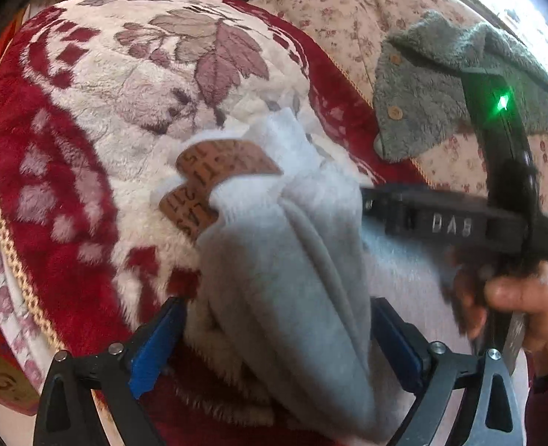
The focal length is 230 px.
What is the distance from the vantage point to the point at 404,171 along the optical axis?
34.1 cm

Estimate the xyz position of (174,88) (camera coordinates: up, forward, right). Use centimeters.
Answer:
(11.3, 15.3, -8.3)

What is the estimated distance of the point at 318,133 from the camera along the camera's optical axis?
305 mm

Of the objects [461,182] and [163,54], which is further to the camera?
[461,182]

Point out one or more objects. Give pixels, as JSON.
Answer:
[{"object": "light blue fleece pants", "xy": [279, 266]}]

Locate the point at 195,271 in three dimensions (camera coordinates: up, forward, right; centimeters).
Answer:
(-2.7, 12.0, -4.4)

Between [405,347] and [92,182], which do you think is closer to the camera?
[405,347]

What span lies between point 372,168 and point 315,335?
0.324 meters

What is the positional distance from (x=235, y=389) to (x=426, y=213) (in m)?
0.128

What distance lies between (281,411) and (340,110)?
0.398 metres

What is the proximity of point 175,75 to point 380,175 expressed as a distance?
323 mm

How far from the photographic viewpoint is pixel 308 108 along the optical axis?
302 mm

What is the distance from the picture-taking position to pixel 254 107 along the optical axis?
22.9 centimetres

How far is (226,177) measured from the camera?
0.103 metres

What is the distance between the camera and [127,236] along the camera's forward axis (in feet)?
0.382

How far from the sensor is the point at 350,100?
34.2cm

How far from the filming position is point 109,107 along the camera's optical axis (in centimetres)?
11.5
